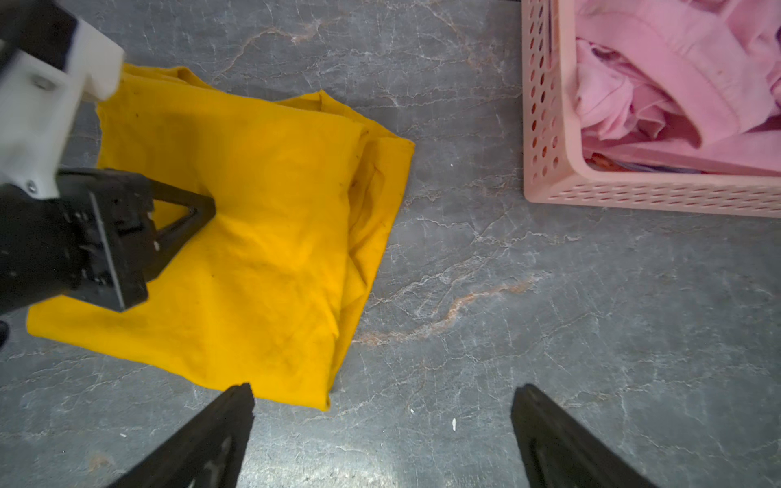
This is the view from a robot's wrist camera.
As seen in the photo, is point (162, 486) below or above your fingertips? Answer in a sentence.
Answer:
In the photo, point (162, 486) is below the fingertips.
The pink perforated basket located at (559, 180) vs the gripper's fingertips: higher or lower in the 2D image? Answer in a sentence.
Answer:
The pink perforated basket located at (559, 180) is higher in the 2D image.
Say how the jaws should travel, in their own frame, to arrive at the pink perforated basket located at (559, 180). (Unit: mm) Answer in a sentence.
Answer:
The move that takes the tool tip to the pink perforated basket located at (559, 180), in its own frame, is 123 mm right, 39 mm up and 130 mm forward.
